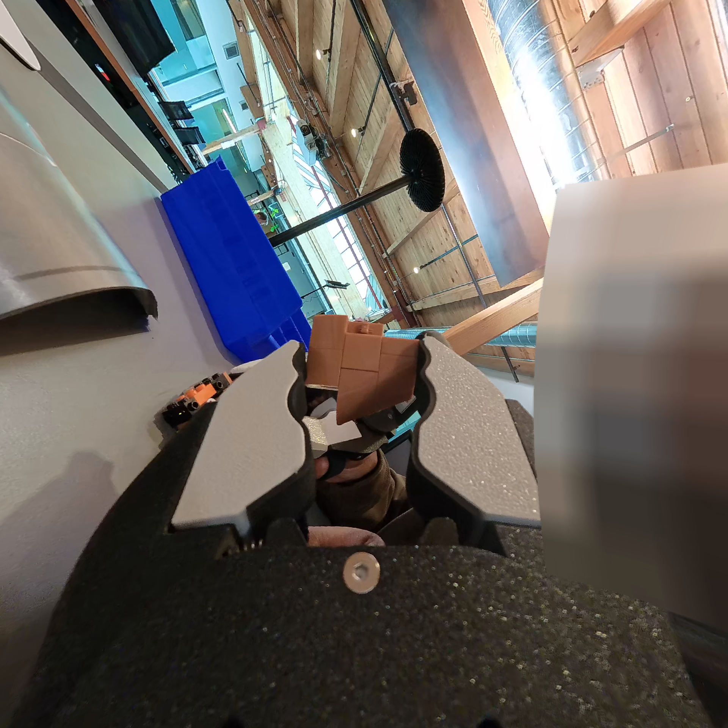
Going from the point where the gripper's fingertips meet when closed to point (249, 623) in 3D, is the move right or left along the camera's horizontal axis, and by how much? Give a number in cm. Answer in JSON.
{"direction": "left", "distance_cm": 1.6}

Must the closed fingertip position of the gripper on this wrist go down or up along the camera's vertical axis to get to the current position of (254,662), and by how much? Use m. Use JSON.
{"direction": "down", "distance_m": 0.049}

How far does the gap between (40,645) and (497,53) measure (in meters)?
2.984

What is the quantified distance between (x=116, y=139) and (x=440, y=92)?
245.8 centimetres

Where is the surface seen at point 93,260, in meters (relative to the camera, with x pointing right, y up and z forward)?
(-0.074, 0.028, 0.084)

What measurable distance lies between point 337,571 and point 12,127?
13.3 centimetres

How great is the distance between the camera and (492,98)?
2.128 meters

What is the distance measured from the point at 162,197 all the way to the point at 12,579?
0.495m

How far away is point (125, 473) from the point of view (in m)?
0.121

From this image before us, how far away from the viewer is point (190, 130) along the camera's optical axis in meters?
4.668

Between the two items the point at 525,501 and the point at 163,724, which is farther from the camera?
the point at 525,501

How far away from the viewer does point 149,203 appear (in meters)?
0.365

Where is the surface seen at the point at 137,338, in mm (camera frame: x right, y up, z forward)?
(-135, 15, 182)

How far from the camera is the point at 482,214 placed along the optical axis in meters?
2.222

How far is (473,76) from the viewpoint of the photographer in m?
2.092

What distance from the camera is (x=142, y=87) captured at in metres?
1.923

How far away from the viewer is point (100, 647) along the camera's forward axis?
0.148 feet

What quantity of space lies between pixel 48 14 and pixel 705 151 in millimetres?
3290

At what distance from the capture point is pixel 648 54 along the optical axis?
178.3cm

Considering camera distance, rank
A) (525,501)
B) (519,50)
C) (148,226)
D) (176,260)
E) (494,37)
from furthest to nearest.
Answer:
(494,37)
(519,50)
(176,260)
(148,226)
(525,501)

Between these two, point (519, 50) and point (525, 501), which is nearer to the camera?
point (525, 501)

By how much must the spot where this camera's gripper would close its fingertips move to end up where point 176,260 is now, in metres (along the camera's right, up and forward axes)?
(-0.214, 0.110, 0.206)

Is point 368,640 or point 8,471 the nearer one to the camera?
point 368,640

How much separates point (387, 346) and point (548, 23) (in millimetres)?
2388

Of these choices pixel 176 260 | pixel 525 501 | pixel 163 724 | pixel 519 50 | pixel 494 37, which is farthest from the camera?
pixel 494 37

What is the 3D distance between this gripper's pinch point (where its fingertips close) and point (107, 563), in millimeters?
110

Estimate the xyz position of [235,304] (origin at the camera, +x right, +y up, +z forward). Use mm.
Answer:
(-152, 71, 361)
